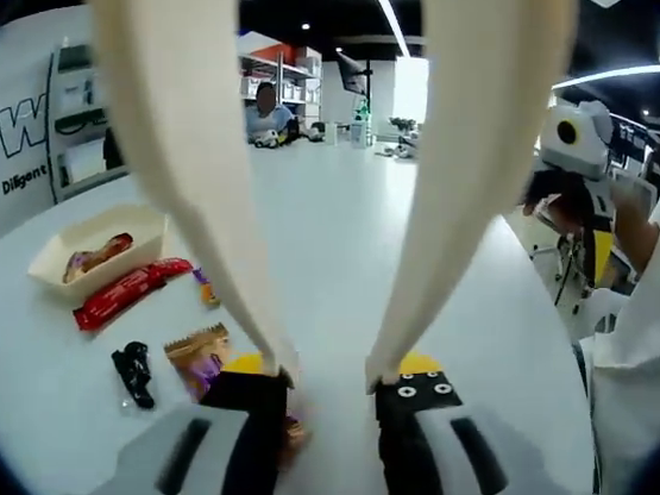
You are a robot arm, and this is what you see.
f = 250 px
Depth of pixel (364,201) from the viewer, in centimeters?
About 39.4 centimeters.

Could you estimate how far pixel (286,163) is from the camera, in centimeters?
About 69.3 centimeters.

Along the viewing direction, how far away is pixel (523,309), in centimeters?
About 16.4 centimeters.

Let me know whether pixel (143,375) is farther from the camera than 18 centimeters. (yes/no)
No.

